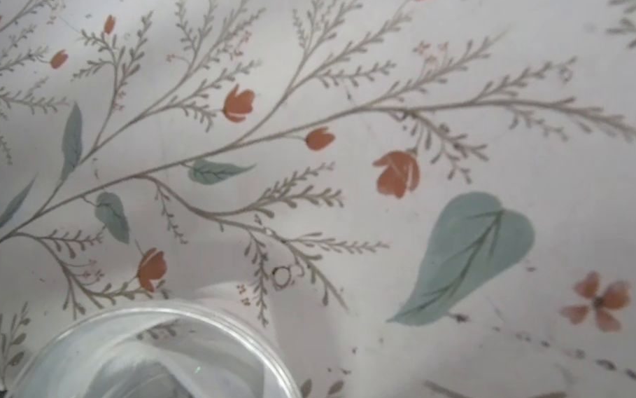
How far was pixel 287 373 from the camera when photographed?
0.109m

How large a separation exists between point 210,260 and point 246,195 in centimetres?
2.0

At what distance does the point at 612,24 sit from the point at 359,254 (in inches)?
2.78

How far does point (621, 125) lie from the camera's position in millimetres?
102

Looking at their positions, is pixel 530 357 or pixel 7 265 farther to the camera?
pixel 7 265

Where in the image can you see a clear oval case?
[141,373]

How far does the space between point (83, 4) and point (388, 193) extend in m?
0.158

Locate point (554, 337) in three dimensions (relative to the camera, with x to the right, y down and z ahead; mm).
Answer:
(47, 26, 93)

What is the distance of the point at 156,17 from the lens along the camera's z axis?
0.584ft

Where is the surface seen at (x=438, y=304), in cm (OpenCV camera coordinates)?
(2.7, 2.2, 10.4)

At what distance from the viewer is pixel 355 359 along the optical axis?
0.349 feet

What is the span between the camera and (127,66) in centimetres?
17.6

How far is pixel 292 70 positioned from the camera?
5.64 inches

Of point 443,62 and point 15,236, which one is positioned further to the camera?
point 15,236

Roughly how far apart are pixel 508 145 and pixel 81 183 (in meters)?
0.140

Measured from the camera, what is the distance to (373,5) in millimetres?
139

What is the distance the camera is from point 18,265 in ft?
0.550
